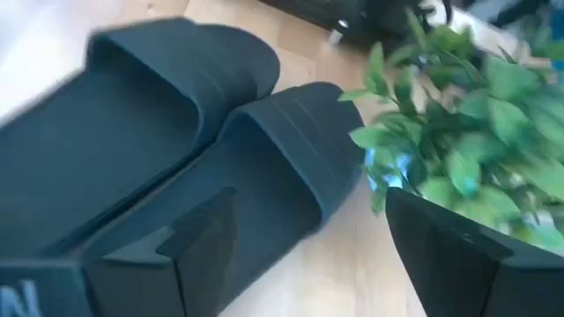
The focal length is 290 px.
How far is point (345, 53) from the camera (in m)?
0.30
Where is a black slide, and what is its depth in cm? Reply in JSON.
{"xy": [122, 126], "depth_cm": 15.3}
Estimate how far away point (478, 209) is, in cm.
14.5
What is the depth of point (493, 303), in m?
0.06
